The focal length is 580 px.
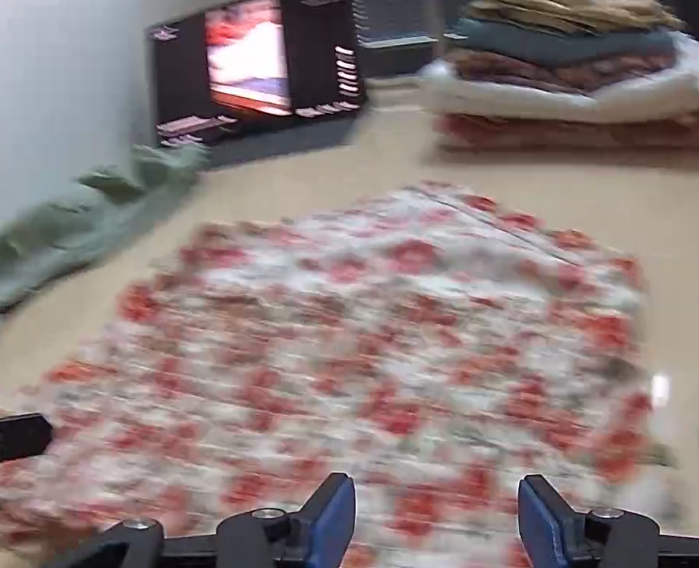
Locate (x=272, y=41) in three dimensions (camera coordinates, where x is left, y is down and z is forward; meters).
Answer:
(0.107, -0.314, 0.713)

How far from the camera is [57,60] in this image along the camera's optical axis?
25.55 inches

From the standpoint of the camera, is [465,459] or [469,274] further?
[469,274]

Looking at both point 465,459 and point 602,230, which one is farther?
point 602,230

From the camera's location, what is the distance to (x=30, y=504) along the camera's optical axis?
23.5cm

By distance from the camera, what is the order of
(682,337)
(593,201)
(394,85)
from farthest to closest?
(394,85) → (593,201) → (682,337)

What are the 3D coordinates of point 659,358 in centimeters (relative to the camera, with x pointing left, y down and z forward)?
(-13.8, 3.2, 23.4)

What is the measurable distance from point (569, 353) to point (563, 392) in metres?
0.02

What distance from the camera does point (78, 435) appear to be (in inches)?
10.92

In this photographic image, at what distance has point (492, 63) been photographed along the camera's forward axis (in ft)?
1.58

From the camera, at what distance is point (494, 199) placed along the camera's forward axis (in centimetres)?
41.5

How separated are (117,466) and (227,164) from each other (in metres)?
0.46

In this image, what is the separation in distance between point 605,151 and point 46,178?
62.7cm

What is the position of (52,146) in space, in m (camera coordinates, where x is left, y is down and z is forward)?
(0.379, -0.179, 0.662)

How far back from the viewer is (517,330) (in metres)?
0.26

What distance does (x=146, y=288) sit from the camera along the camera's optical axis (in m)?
0.38

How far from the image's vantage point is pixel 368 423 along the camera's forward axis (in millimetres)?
233

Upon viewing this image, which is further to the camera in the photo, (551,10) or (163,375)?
(551,10)

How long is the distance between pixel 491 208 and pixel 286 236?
150mm

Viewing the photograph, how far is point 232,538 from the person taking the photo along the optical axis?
8.3 centimetres

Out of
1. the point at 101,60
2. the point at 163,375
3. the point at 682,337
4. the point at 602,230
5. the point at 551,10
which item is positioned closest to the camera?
the point at 682,337

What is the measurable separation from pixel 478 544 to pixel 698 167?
378 millimetres

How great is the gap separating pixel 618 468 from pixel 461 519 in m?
0.06
